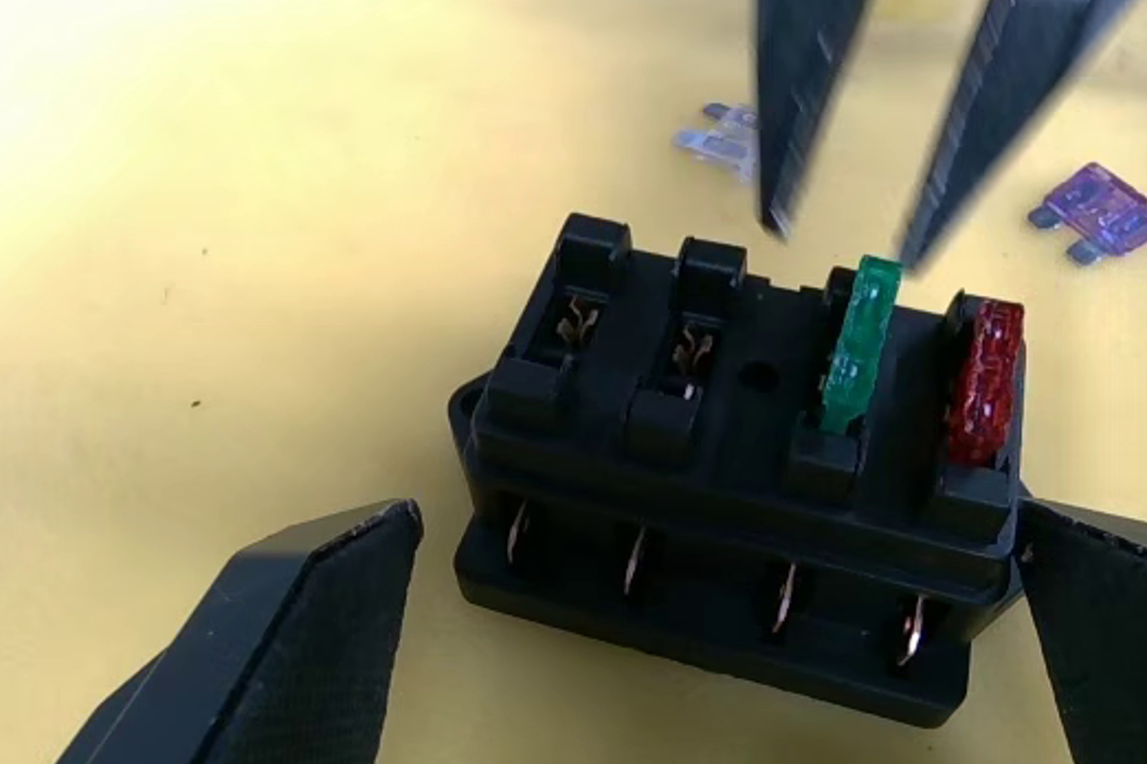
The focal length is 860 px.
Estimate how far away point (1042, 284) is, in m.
0.150
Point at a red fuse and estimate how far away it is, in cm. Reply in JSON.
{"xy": [981, 409], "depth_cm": 8.8}
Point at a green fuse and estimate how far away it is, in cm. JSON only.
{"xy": [855, 363], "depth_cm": 9.0}
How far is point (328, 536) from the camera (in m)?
0.083
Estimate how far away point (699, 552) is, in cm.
10.1
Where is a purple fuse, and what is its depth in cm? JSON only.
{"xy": [1112, 220], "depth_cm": 15.4}
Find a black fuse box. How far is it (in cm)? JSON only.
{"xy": [669, 506], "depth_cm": 9.6}
